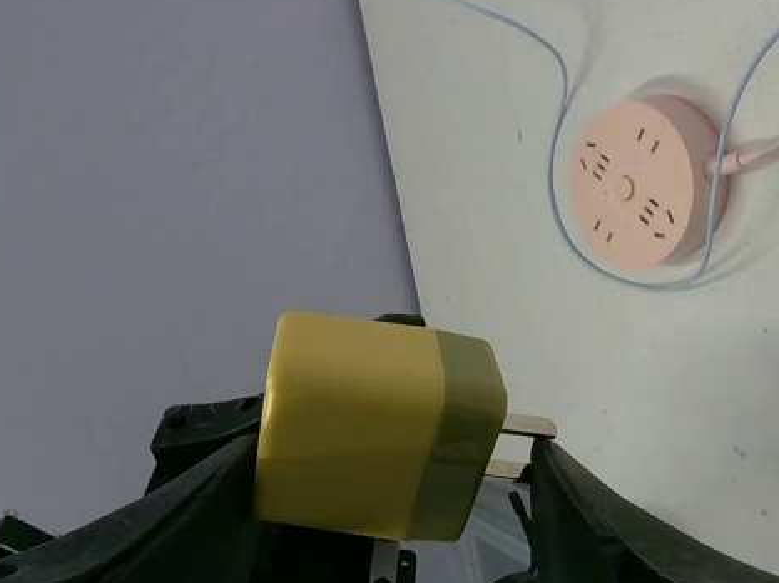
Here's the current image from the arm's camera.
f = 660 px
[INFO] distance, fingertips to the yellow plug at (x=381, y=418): 2.9 cm
